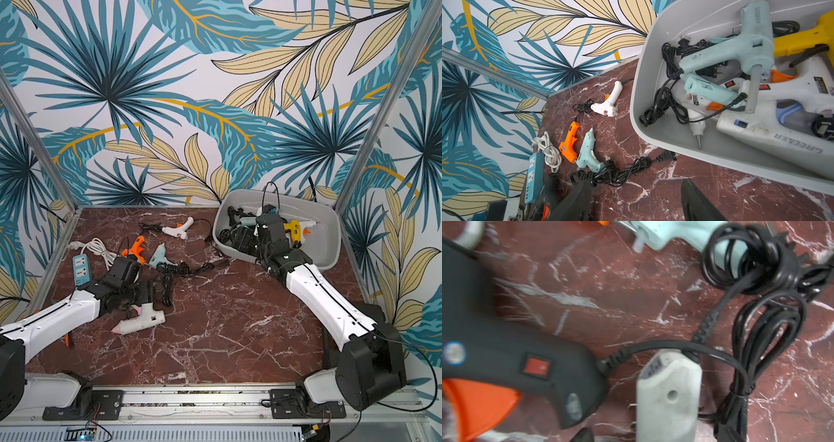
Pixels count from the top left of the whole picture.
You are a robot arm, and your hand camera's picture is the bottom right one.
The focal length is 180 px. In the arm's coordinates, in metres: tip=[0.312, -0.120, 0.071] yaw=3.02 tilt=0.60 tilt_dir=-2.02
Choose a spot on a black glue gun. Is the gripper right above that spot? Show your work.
Black glue gun: at (481, 349)
Where the gripper would land: (655, 434)
Offset right in the image ≈ -0.091 m
Offset up in the image ≈ 0.041 m
Image right, in the arm's axes = (cos(yaw), sin(yaw)) = (cos(3.02), sin(3.02)) = (-0.993, 0.121)
Image up, in the arm's axes = (-sin(yaw), cos(yaw)) = (-0.121, -0.993)
Move = offset right · image right + offset up · image up = -0.091 · (-0.993, 0.121) + 0.041 · (-0.121, -0.993) = (0.085, -0.052) m
Target = tip + move = (0.312, -0.120) + (0.085, -0.052) = (0.397, -0.172) m
Distance to move = √(0.085² + (-0.052)²) = 0.100 m
Lined up (within 0.02 m)? 0.100 ≥ 0.02, so no
